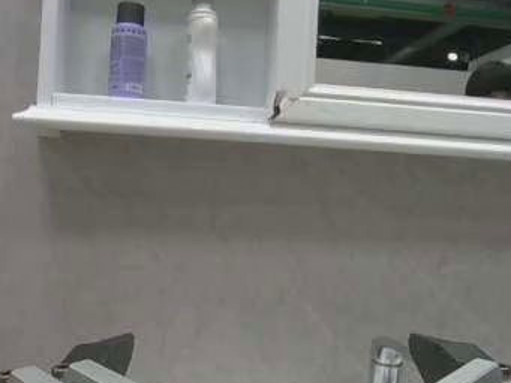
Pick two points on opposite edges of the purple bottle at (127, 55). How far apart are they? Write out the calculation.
Physical size ≈ 11.7 cm
Opposite edges: (125, 96), (131, 2)
Size in the image = √((131 - 125)² + (96 - 2)²) = 94 px
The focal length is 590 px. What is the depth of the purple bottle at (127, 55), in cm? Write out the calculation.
Distance = focal length × physical size / size in the image = 590 × 11.7 / 94 = 73.4 cm
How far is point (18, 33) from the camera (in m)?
0.777
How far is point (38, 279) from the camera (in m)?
0.782
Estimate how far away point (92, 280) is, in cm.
79.0
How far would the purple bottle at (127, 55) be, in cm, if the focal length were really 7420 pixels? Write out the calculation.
Distance = focal length × physical size / size in the image = 7420 × 11.7 / 94 = 923.6 cm
